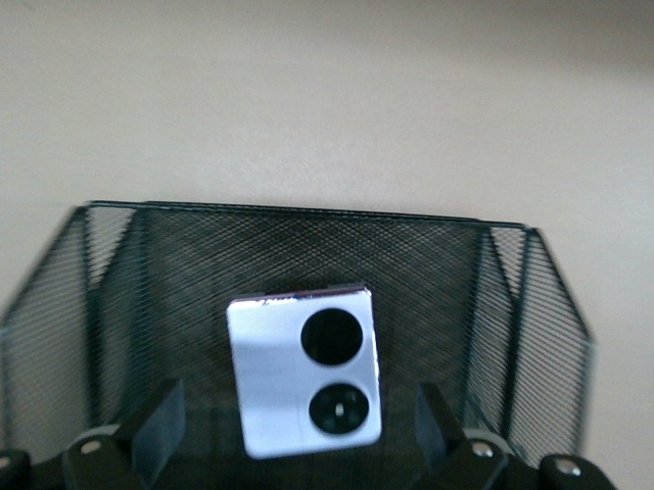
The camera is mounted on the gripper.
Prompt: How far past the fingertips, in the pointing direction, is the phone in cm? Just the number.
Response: 4.0

